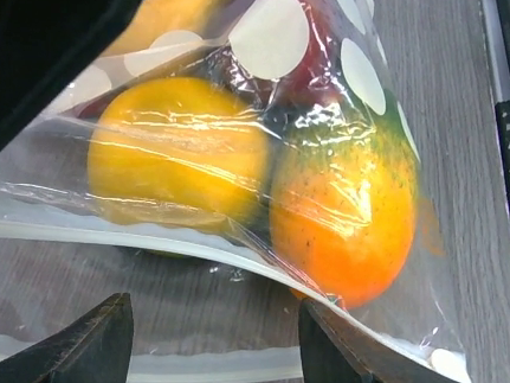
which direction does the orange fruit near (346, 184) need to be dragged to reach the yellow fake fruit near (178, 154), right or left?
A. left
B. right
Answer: A. left
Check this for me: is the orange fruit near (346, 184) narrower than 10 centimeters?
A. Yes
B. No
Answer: A. Yes
